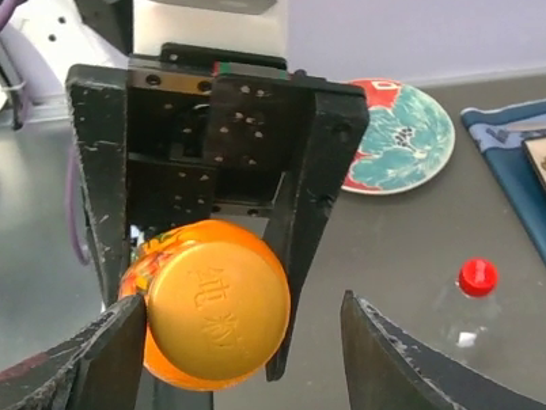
(1) If the gripper visits the cap at (480,277) and then comes home, is the outward part of the trip rightward as seen from the wrist camera?
(A) no (B) yes
Solution: (B)
(2) If the gripper must avoid moving toward the cap at (480,277), should it shift left or right in the camera image?
(A) right (B) left
Solution: (B)
